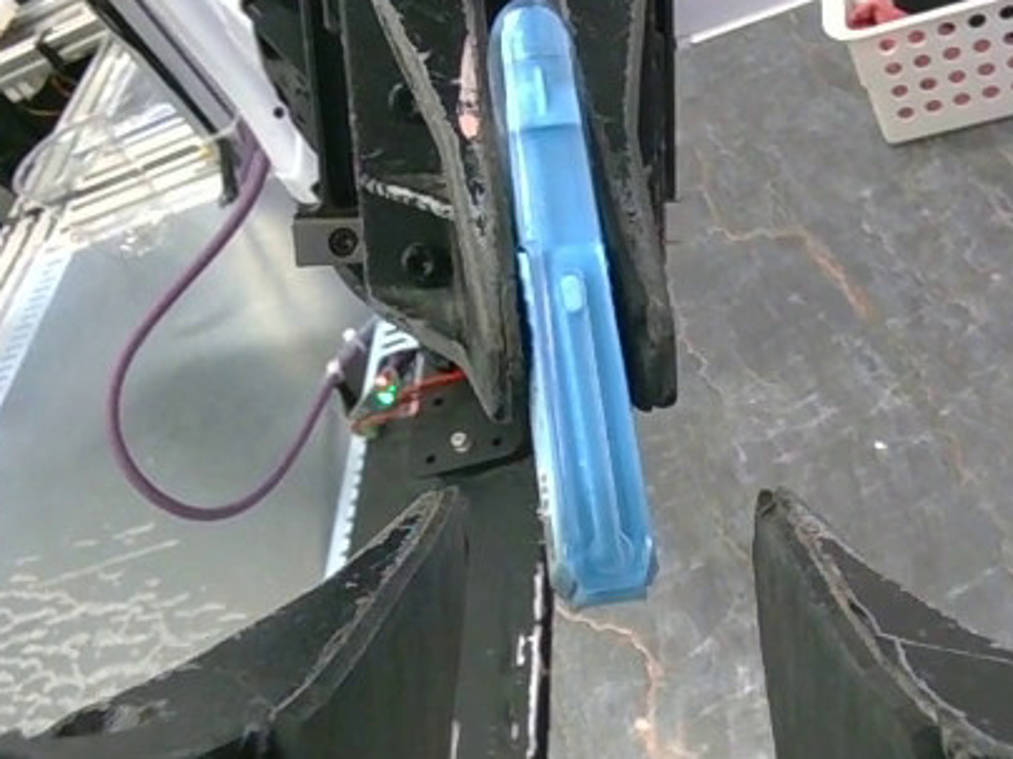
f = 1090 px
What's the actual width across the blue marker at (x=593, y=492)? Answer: ~1.1 cm.
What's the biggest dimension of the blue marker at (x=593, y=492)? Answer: ~8.5 cm.
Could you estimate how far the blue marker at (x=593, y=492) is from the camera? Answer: ~13.7 cm.
